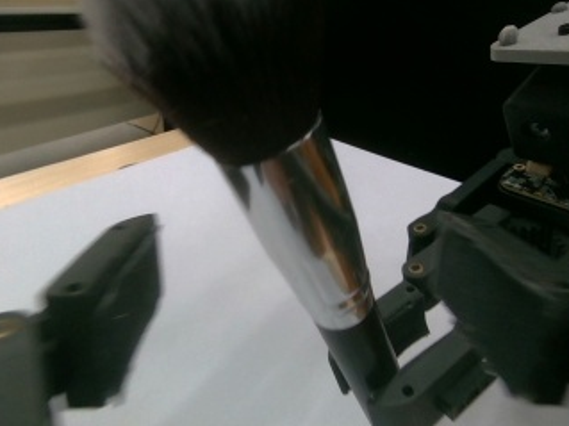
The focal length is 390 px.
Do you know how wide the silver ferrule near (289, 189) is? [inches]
0.8
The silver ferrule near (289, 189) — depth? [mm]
70
